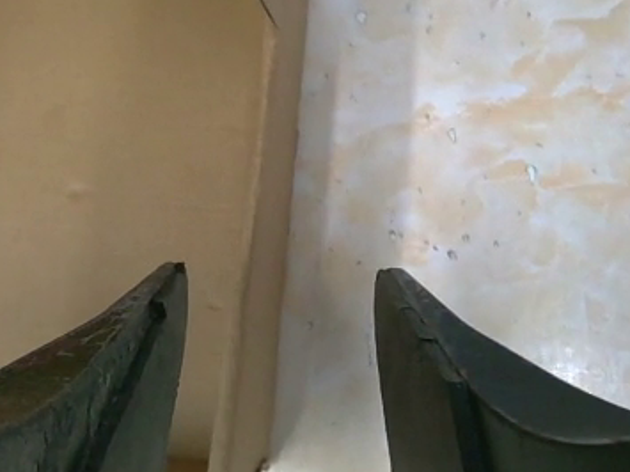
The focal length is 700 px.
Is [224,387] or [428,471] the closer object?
[428,471]

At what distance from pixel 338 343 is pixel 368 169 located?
62mm

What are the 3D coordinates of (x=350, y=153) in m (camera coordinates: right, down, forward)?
(0.013, -0.030, 0.250)

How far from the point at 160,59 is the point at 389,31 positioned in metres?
0.088

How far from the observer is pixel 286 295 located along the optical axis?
244mm

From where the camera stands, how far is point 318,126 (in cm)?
25.2

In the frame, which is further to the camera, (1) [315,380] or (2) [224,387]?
(1) [315,380]

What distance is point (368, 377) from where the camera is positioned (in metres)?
0.237

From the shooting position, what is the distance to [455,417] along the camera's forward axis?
84 millimetres

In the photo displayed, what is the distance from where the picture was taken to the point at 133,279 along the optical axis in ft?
0.822

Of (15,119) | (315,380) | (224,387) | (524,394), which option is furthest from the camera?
(15,119)

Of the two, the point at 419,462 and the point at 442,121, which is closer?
the point at 419,462

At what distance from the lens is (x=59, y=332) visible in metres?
0.251

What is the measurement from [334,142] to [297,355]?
7.6cm

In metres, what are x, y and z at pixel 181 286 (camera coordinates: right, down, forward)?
(-0.028, 0.010, 0.145)

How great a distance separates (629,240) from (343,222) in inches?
3.75

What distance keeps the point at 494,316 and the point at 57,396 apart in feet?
0.589

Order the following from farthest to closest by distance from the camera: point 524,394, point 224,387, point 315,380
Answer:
point 315,380
point 224,387
point 524,394

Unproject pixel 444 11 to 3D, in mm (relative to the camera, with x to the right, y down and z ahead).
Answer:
(48, -83, 254)

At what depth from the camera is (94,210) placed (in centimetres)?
25.6

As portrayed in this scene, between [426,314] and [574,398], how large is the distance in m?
0.036

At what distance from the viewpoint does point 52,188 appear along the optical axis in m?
0.259

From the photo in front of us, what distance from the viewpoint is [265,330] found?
21.8cm
